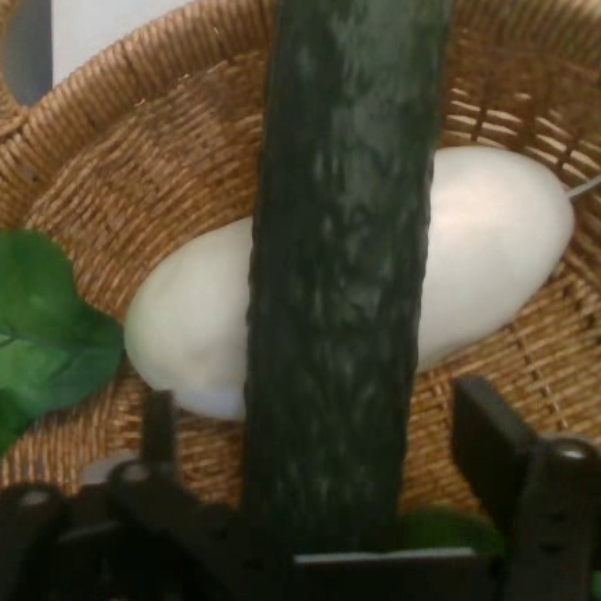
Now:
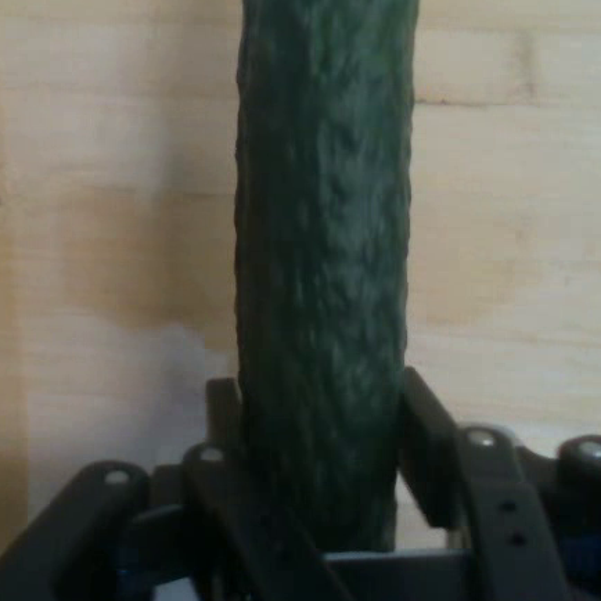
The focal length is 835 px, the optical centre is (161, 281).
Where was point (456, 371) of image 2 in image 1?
out of view
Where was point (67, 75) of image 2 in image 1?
out of view
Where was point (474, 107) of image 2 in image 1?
out of view
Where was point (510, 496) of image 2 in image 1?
on the gripper
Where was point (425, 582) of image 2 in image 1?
on the gripper
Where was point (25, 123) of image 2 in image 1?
out of view
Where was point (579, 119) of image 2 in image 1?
out of view
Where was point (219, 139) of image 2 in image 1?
out of view
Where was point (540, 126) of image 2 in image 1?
out of view
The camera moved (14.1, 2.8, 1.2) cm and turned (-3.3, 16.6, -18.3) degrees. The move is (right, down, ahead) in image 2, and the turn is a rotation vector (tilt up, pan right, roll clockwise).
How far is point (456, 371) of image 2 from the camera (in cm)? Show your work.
Match in image 1: out of view, so can't triangulate
Depth by eye ≈ 24.3 cm
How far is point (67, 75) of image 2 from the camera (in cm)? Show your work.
Match in image 1: out of view, so can't triangulate
Depth by eye ≈ 26.4 cm
